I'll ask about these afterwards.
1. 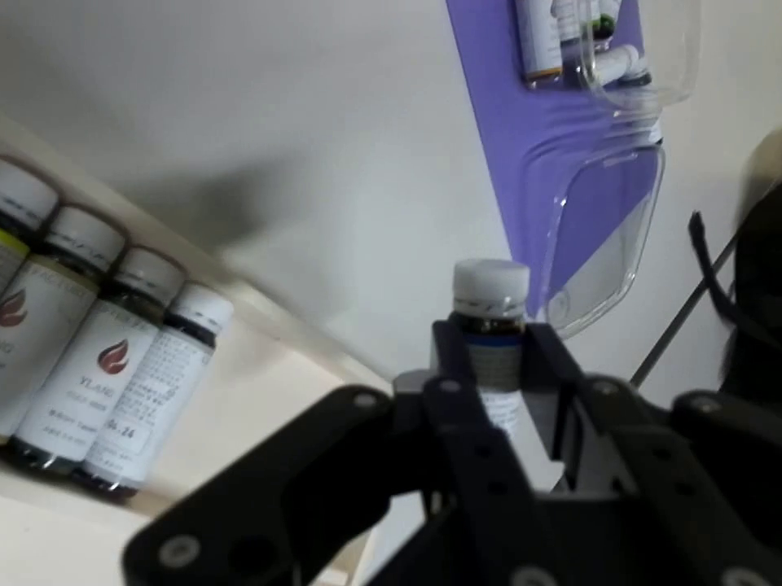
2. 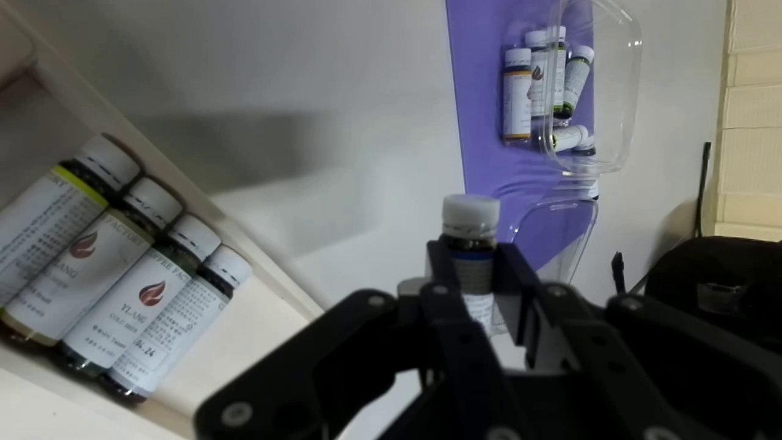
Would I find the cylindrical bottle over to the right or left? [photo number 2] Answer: Left.
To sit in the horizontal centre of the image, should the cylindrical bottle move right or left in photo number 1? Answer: Right.
